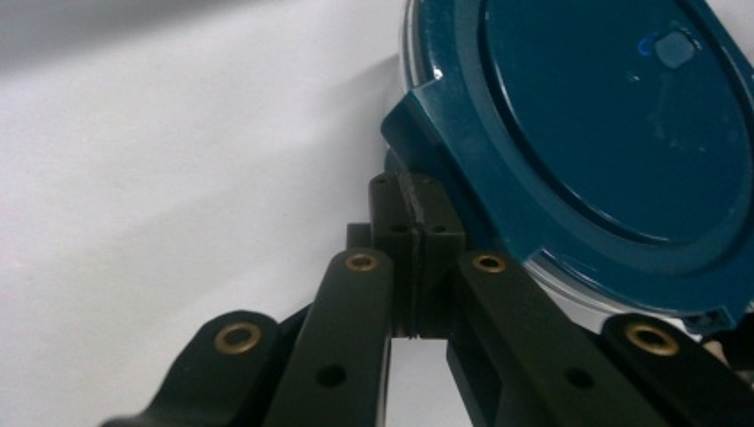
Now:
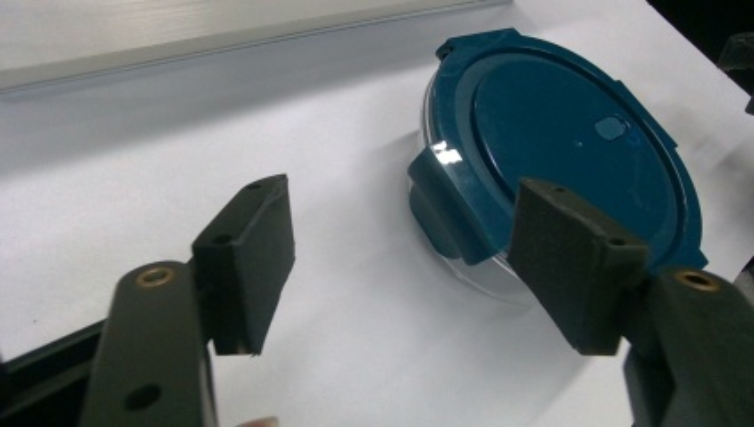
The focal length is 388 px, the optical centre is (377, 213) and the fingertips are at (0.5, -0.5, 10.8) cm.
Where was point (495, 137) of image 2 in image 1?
[513, 68]
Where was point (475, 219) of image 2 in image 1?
[487, 211]
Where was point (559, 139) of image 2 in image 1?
[605, 69]
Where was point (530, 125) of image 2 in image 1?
[567, 48]
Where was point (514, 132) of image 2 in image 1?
[544, 60]
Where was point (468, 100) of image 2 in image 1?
[475, 9]
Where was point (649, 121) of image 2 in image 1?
[724, 39]
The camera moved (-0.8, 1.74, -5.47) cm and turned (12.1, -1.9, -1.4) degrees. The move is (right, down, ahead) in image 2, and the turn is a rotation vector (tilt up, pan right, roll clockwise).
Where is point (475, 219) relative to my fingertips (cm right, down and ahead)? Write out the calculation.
Same point in image 1: (487, 211)
Lens distortion: small
Corrected for the turn = (487, 211) rotated by (-12.1, 1.9, 1.4) degrees = (503, 297)
Parallax in y = 297 − 219 = 78 px
Pixels from centre = 297 − 213 = 84 px
Depth = (focal length × move down − pixels from centre × move ahead) / parallax = (388 × 1.74 − 84 × (-5.47)) / 78 = (675.12 − (-459.48)) / 78 = 1134.6 / 78 = 14.5 cm
Right of the camera = (x − centre x) × depth / focal length = (475 − 377) × 14.5 / 388 = 3.7 cm
Down from the camera = (y − centre y) × depth / focal length = (219 − 213) × 14.5 / 388 = 0.2 cm
Offset = (right, down, depth) − fingertips = (3.7, 0.2, 14.5) − (0.5, -0.5, 10.8) = (3.2, 0.7, 3.7) cm
Between the fingers? no
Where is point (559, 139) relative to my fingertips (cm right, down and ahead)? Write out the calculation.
Same point in image 1: (605, 69)
Lens distortion: small
Corrected for the turn = (605, 69) rotated by (-12.1, 1.9, 1.4) degrees = (613, 160)
Parallax in x = 613 − 559 = 54 px
Pixels from centre = 613 − 377 = 236 px
Depth = (focal length × move right − pixels from centre × move ahead) / parallax = (388 × (-0.8) − 236 × (-5.47)) / 54 = (-310.4 − (-1290.92)) / 54 = 980.52 / 54 = 18.2 cm
Right of the camera = (x − centre x) × depth / focal length = (559 − 377) × 18.2 / 388 = 8.5 cm
Down from the camera = (y − centre y) × depth / focal length = (139 − 213) × 18.2 / 388 = -3.5 cm
Offset = (right, down, depth) − fingertips = (8.5, -3.5, 18.2) − (0.5, -0.5, 10.8) = (8.0, -3.0, 7.4) cm
Between the fingers? no
